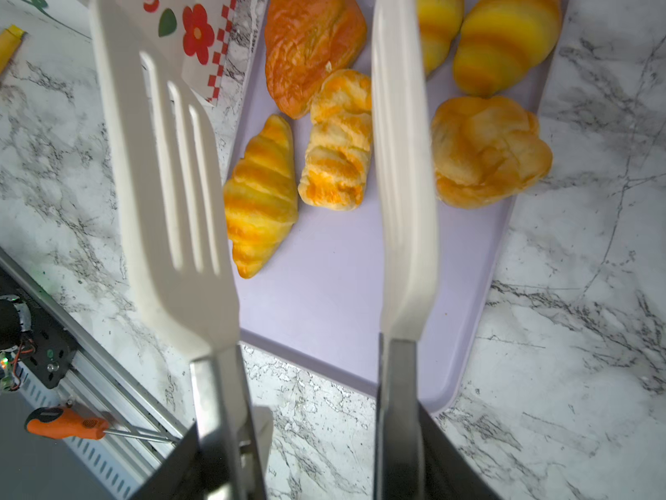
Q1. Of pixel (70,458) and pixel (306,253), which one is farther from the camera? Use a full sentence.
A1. Between pixel (306,253) and pixel (70,458), the more distant from the lens is pixel (70,458).

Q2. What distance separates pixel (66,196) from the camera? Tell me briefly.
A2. The camera depth at pixel (66,196) is 0.347 meters.

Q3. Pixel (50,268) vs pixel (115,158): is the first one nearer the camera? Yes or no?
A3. No.

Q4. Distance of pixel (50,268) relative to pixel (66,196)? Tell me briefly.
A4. The distance of pixel (66,196) from pixel (50,268) is about 0.095 meters.

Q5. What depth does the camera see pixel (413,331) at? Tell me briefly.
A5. The depth of pixel (413,331) is 0.064 meters.

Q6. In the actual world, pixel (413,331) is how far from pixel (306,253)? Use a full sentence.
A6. The real-world distance between pixel (413,331) and pixel (306,253) is approximately 0.227 meters.

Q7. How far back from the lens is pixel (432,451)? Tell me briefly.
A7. Pixel (432,451) sits 0.065 meters from the camera.

